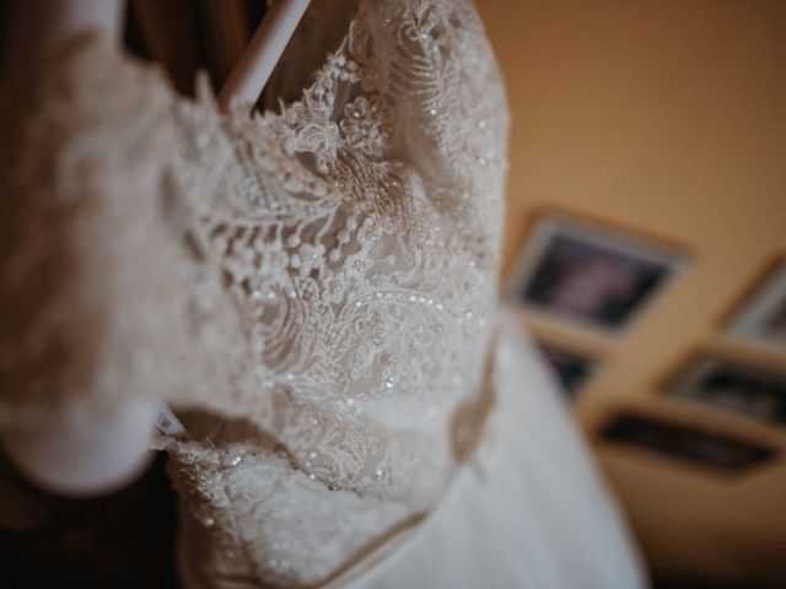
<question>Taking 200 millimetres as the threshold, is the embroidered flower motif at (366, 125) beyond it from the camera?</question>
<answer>Yes.</answer>
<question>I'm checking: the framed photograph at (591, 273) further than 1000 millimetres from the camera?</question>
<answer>No.</answer>
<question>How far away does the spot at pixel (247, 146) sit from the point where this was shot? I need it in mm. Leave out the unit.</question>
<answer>305</answer>
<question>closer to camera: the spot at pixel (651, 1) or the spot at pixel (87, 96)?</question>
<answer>spot at pixel (87, 96)</answer>
